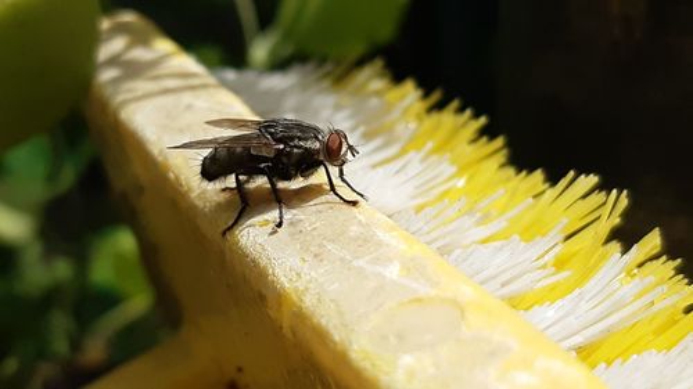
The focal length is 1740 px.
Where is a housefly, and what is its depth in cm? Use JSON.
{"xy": [273, 155], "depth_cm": 11.6}
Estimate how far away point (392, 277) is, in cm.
9.9
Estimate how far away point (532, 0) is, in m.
0.132
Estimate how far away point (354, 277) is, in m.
0.101
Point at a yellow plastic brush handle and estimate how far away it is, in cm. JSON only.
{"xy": [290, 270], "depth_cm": 10.4}
